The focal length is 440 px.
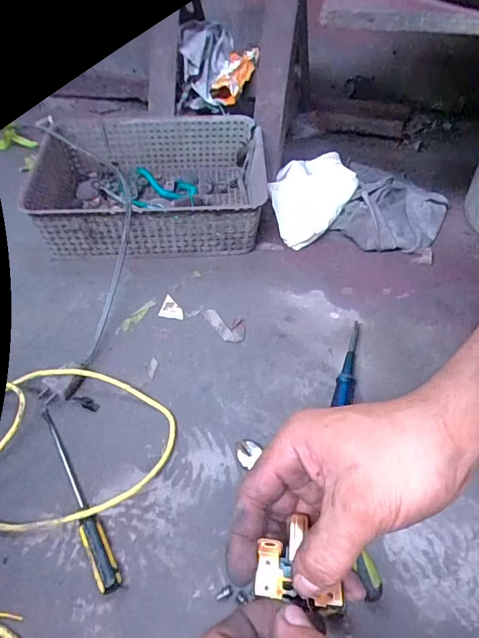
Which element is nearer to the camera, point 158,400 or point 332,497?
point 332,497

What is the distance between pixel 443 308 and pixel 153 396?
41.0 centimetres

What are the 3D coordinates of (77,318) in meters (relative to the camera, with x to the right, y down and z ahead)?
(-0.221, 0.000, 0.607)

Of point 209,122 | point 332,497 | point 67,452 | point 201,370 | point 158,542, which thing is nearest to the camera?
point 332,497

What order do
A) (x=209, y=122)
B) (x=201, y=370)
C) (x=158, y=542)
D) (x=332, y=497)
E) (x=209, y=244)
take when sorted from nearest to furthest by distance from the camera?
(x=332, y=497) → (x=158, y=542) → (x=201, y=370) → (x=209, y=244) → (x=209, y=122)

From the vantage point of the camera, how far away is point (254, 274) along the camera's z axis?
654 millimetres

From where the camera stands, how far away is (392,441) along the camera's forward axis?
209 mm

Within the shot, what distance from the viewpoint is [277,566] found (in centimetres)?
23.2

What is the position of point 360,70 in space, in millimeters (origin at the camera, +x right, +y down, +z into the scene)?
(231, -474, 846)

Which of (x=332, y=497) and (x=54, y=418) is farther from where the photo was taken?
(x=54, y=418)

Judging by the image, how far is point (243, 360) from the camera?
1.821 ft

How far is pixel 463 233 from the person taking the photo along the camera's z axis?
716 mm

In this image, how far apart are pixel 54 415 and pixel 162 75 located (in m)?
0.56

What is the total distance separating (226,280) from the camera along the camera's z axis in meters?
0.64

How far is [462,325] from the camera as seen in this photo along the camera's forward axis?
59.7 centimetres

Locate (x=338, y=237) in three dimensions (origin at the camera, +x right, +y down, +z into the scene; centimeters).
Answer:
(15.6, -12.9, 69.8)

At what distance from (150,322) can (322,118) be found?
1.946ft

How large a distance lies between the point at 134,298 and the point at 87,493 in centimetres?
27.5

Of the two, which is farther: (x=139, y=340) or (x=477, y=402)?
(x=139, y=340)

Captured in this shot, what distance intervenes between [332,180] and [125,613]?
0.68 metres

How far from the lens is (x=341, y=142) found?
88.8 cm

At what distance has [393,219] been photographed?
2.335 ft

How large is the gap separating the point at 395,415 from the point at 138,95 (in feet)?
3.09
